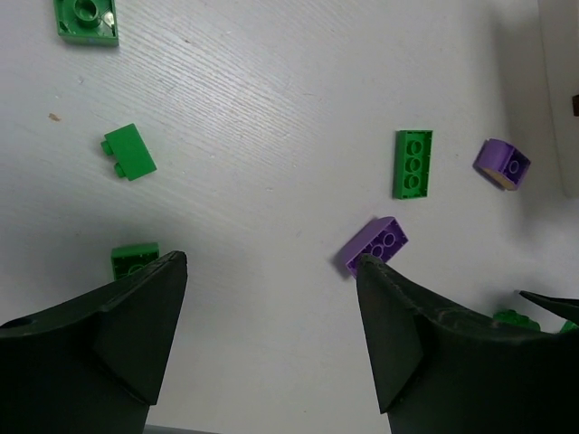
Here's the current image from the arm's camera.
To keep away from the green lego @ (412, 144), should the gripper head left or head right?
=> left
Relative to the photo, should the purple brick @ (381, 239) be pushed down or up so it arrives at the green lego @ (412, 144)?
=> up
gripper too close to the purple brick @ (381, 239). which way should it move sideways, left or right?
=> left
